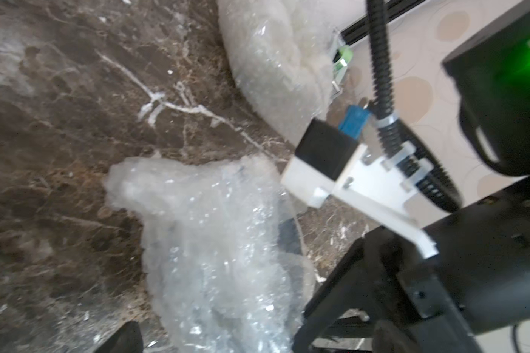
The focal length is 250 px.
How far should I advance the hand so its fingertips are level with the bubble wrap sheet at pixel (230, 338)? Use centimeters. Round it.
Roughly 3 cm
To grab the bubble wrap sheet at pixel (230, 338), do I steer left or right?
Left
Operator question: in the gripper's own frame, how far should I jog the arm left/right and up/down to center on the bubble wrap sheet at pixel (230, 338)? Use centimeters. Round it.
1 cm left / 4 cm down
